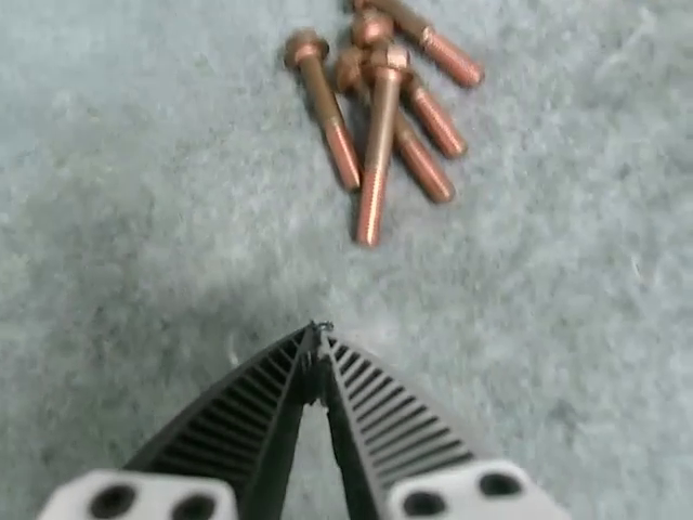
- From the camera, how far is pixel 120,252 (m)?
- Approx. 0.205 metres.
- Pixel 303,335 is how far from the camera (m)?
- Approx. 0.122 metres.
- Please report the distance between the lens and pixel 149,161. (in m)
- Approx. 0.214 metres.
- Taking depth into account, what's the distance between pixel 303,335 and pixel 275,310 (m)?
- Approx. 0.067 metres.
